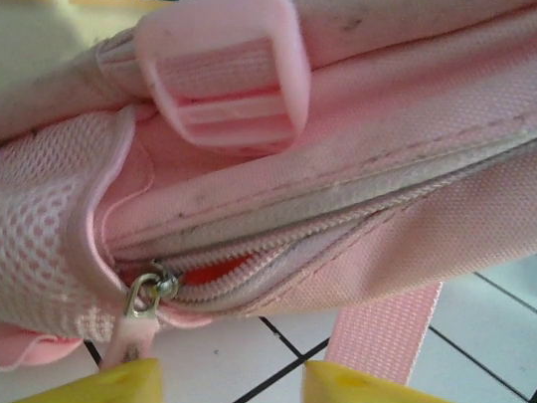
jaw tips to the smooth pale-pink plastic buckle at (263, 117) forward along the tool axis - 2 cm
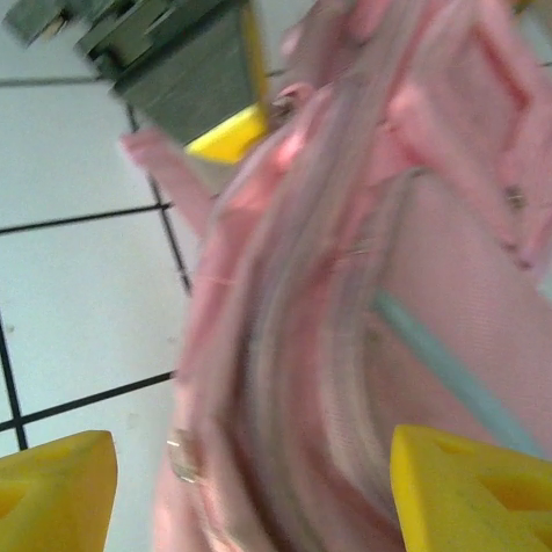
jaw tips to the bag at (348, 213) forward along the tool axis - 10 cm
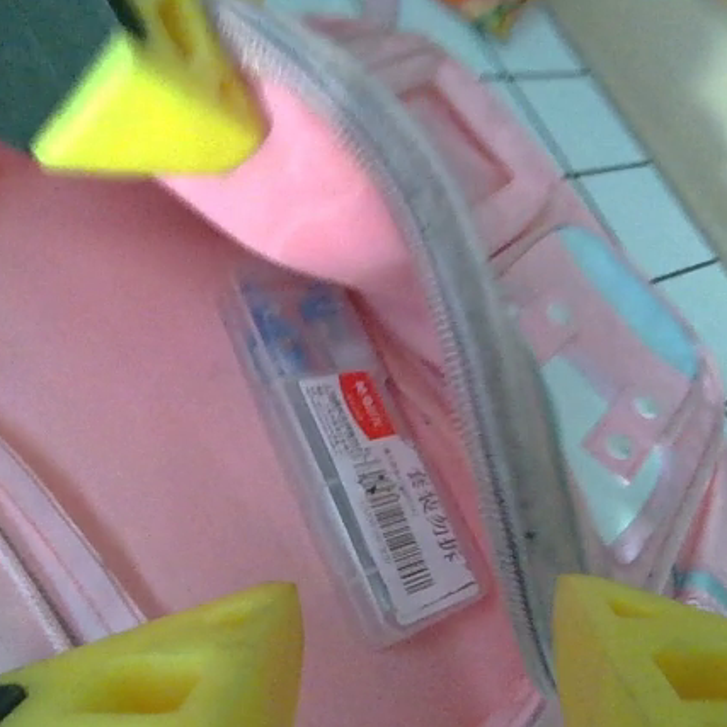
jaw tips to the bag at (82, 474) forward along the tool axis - 7 cm
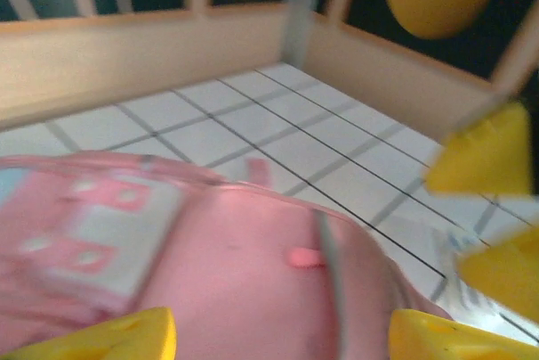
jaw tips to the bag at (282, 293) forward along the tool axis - 10 cm
